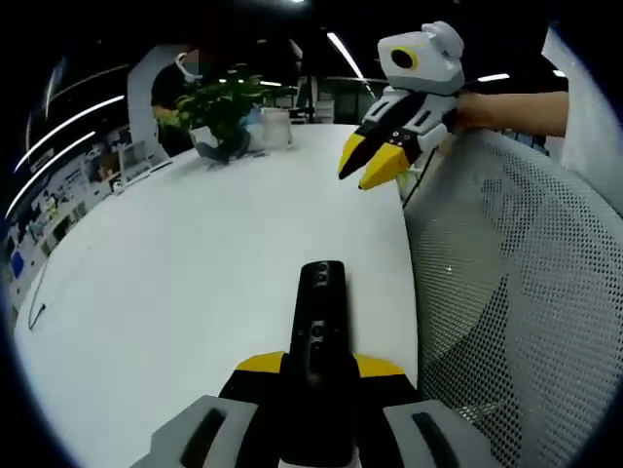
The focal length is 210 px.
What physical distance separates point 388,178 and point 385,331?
125 mm

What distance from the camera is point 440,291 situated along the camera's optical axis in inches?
7.14

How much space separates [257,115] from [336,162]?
313mm

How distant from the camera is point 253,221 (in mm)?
257

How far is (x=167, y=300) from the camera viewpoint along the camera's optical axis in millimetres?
155

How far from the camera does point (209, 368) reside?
0.373 ft

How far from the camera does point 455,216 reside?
195 millimetres

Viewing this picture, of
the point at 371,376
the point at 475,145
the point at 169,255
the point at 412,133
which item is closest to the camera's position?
the point at 371,376

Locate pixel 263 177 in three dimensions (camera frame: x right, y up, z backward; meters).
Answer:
(-0.121, 0.152, -0.388)

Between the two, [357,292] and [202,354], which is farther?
[357,292]

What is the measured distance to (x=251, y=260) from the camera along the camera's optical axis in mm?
200

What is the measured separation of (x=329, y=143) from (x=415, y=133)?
59.3 cm

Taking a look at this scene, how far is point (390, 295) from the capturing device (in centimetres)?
16.6

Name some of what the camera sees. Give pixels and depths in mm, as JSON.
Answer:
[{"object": "broad white counter", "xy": [175, 293], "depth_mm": 163}, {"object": "pale container", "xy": [275, 127], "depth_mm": 535}, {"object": "potted green plant", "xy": [222, 112], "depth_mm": 462}]

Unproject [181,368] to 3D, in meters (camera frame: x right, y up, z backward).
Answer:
(-0.105, -0.086, -0.109)

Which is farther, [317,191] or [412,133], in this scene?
[317,191]

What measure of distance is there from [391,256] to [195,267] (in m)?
0.21

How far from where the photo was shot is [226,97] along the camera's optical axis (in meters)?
0.41
